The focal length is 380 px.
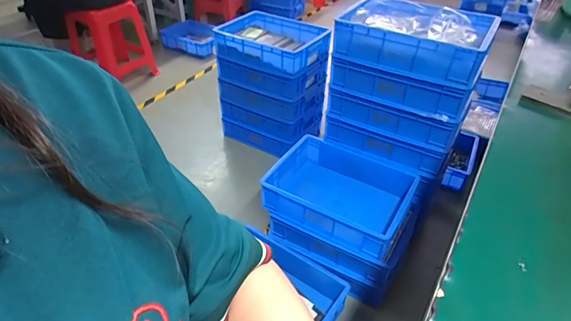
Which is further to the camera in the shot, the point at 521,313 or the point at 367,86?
the point at 367,86

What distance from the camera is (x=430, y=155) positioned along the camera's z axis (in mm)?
1146

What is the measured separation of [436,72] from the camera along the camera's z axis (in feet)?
3.308

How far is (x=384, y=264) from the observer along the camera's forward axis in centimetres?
104.0

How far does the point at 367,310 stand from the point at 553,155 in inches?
33.94

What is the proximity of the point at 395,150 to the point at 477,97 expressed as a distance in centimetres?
114.1

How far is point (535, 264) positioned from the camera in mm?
422

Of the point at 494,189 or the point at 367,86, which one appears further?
the point at 367,86

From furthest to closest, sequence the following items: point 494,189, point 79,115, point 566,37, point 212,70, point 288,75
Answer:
1. point 212,70
2. point 288,75
3. point 566,37
4. point 494,189
5. point 79,115

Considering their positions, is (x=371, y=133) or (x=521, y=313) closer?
(x=521, y=313)

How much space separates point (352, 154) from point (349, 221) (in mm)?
326

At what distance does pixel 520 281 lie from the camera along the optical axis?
15.81 inches

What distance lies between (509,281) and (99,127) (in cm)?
41.2

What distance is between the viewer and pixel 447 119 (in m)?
1.053

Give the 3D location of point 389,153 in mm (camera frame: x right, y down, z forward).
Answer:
(331, -23, 1223)

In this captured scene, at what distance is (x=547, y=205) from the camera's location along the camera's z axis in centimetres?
48.5

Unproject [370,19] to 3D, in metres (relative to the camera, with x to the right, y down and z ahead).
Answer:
(0.257, -0.429, 1.171)

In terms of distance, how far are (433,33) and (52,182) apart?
1.108 meters

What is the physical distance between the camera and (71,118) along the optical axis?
19.5cm

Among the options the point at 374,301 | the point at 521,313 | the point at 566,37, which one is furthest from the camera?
the point at 374,301

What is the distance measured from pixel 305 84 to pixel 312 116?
0.211 m

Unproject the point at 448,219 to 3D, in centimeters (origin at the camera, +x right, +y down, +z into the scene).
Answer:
(59.8, 21.6, 141.2)

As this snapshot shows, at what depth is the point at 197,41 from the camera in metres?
2.406
